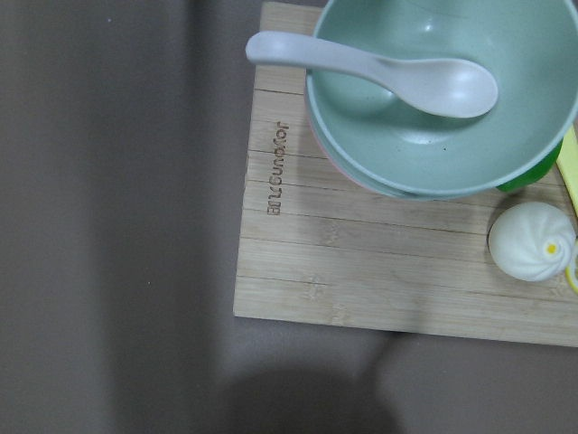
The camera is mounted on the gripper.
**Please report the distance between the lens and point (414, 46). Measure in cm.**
25.7 cm

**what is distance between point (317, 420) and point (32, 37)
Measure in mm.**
380 mm

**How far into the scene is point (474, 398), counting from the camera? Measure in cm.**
35.7 cm

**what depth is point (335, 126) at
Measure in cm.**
23.8 cm

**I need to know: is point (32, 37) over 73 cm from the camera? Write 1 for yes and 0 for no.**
0

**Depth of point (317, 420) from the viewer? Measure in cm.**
35.7 cm

